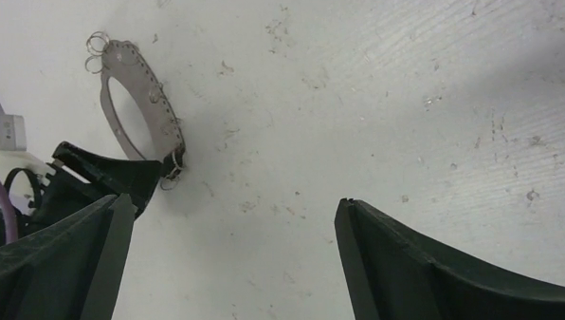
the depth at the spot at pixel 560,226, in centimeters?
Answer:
25.9
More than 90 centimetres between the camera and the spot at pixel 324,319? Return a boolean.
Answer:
false
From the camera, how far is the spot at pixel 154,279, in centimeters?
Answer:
55.9
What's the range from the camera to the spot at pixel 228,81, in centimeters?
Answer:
36.9
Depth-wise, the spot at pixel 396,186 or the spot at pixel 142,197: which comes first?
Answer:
spot at pixel 396,186
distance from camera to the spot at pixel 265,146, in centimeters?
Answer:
36.8
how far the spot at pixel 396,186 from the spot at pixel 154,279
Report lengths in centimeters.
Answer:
39.0
